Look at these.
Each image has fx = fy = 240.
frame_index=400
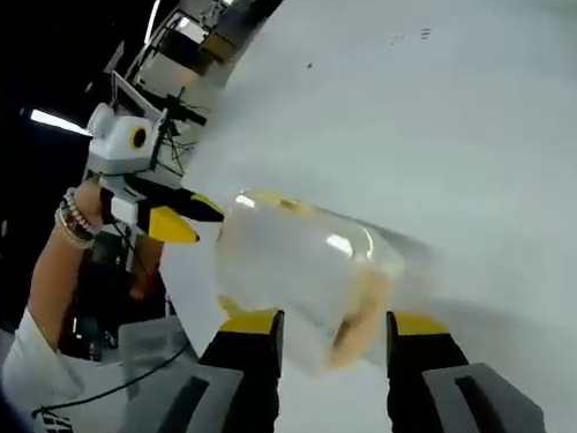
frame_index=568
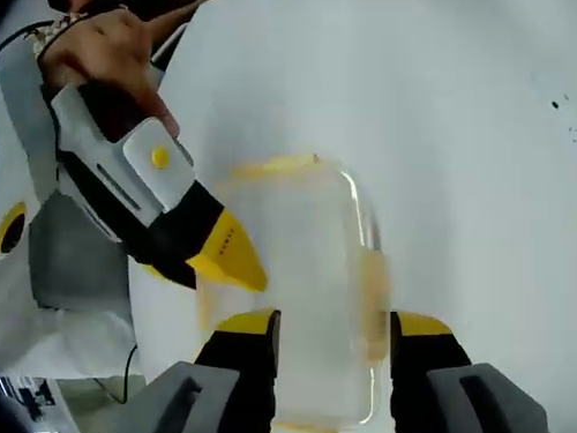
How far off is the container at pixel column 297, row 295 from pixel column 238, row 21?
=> Around 0.446 meters
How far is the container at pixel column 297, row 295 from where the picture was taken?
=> Around 0.206 meters
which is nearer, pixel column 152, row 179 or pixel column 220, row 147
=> Pixel column 152, row 179
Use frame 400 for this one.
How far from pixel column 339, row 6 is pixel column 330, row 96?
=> Around 0.314 meters
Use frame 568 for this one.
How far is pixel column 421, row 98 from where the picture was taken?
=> Around 0.191 meters
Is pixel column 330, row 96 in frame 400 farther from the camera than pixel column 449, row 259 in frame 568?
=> Yes
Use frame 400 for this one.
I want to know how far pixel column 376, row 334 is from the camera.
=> Around 0.181 meters
